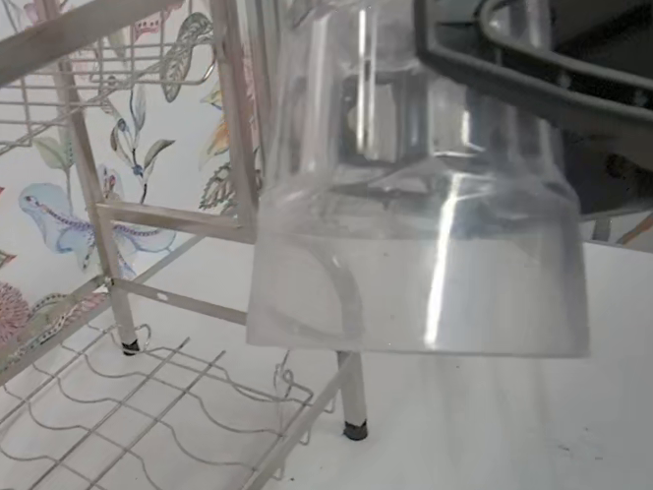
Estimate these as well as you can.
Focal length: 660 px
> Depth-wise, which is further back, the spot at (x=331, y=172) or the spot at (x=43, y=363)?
The spot at (x=43, y=363)
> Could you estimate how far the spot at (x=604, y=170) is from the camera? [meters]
0.22 m
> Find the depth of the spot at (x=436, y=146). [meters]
0.17 m
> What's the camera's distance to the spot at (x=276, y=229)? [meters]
0.18 m
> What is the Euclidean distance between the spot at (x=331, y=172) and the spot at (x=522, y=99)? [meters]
0.04 m
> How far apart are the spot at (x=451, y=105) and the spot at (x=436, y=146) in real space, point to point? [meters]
0.01 m
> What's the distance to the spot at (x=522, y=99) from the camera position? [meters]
0.17 m
